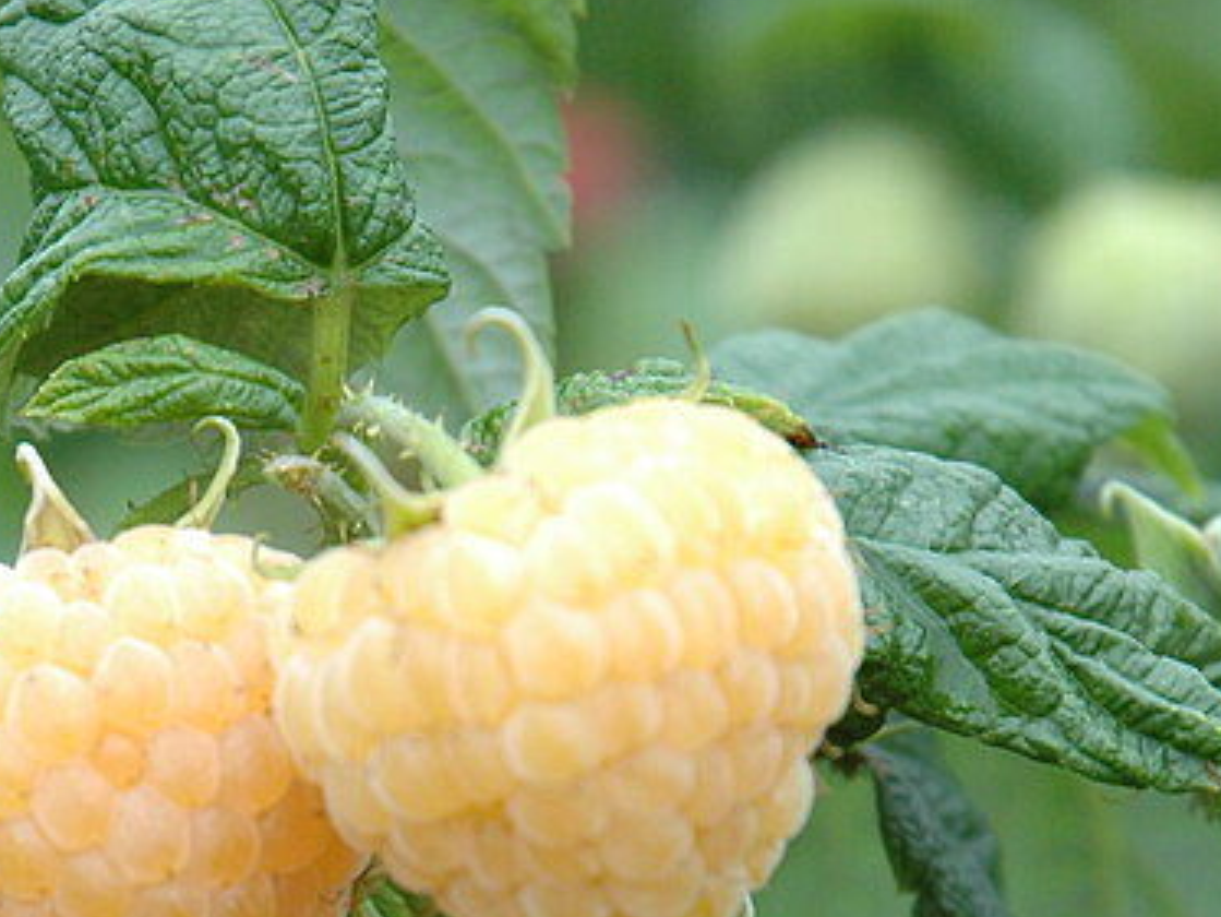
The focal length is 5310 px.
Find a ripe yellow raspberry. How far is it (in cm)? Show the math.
Location: (584, 682)
Endpoints: (355, 840), (829, 502)
Apparent span = √((829 - 355)² + (840 - 502)²) = 582 px
Real span ≈ 2.1 cm
Distance from the camera = focal length · real span / apparent span = 5310 · 2.1 / 582 = 19.2 cm
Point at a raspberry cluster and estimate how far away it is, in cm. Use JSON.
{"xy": [224, 876], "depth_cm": 19.5}
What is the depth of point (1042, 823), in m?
0.24
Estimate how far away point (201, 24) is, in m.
0.21
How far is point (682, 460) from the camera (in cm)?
19.0
